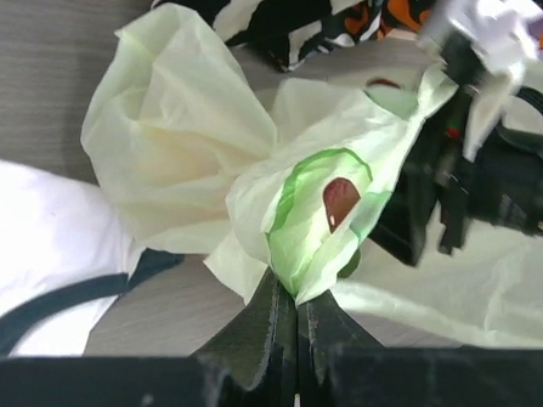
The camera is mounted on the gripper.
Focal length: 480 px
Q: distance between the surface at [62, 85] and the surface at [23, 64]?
1.2 inches

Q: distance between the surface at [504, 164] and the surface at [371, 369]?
9.7 inches

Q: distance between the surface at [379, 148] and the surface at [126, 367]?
4.8 inches

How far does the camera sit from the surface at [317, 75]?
Close to 23.0 inches.

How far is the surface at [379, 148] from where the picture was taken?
5.7 inches or so.

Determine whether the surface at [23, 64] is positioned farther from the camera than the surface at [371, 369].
yes

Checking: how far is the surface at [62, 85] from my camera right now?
15.7 inches, roughly.

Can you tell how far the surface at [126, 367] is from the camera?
About 1.3 inches.

